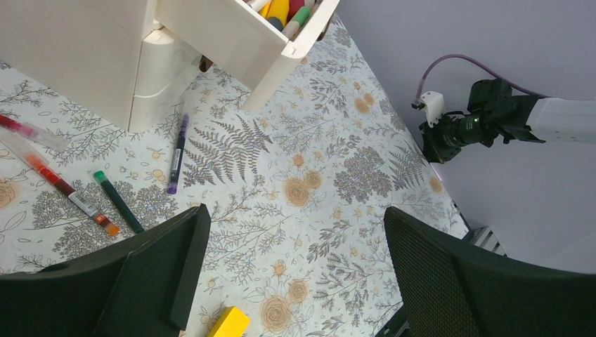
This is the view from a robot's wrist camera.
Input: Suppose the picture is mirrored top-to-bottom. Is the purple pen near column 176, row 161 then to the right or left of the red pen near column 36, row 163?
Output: right
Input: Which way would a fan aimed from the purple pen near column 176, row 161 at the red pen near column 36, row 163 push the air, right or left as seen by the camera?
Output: left
